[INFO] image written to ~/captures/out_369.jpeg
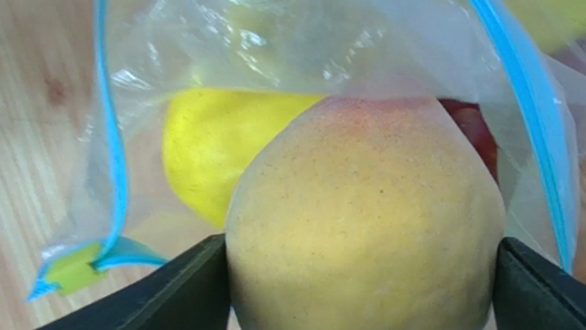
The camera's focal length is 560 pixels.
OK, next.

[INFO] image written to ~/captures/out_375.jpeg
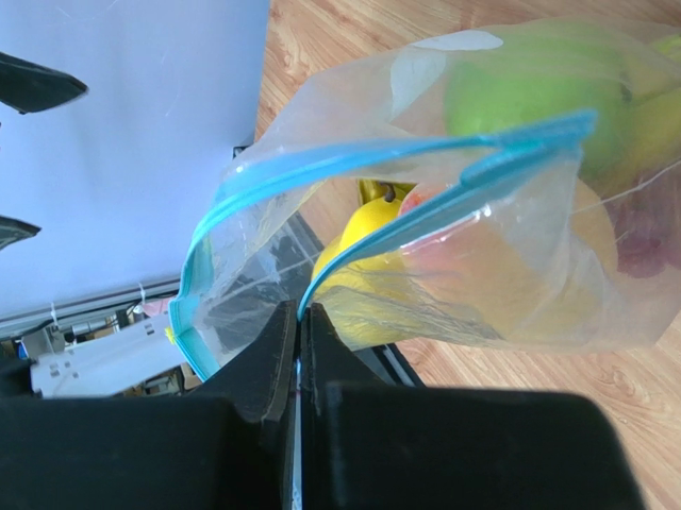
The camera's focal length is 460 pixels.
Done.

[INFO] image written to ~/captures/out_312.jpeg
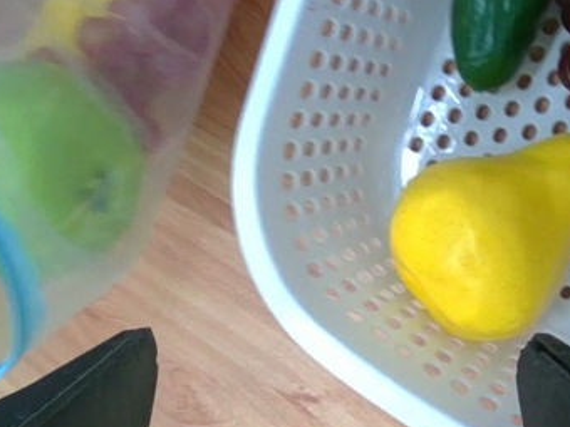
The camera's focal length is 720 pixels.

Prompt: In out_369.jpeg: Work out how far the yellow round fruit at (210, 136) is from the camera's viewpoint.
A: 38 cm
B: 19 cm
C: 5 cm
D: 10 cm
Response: B

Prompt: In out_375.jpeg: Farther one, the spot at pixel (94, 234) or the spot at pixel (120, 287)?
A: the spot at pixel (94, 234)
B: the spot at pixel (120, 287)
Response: B

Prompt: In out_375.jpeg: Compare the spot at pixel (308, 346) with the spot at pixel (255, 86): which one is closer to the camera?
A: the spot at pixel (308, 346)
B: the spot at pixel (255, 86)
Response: A

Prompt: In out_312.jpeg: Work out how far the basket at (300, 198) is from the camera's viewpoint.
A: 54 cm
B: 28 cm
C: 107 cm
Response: B

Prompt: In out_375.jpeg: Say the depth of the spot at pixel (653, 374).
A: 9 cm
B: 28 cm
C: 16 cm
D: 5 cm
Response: B

